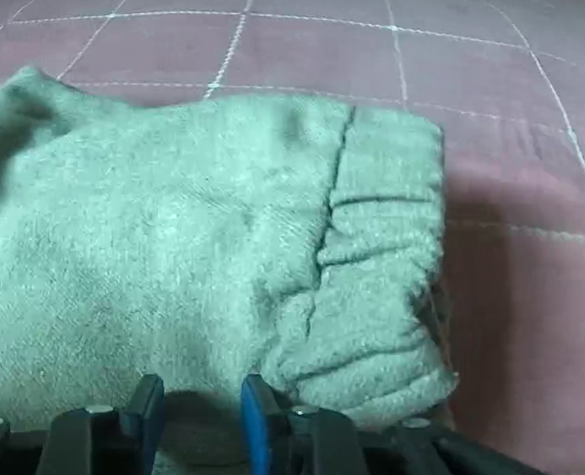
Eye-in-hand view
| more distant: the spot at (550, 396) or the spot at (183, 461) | spot at (550, 396) |
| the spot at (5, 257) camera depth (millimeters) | 182 |
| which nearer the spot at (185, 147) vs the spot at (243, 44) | spot at (185, 147) |
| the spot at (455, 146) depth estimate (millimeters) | 339 |
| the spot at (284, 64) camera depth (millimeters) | 423 |
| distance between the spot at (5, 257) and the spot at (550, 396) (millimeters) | 245 |
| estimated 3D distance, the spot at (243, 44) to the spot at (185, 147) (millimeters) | 271 |
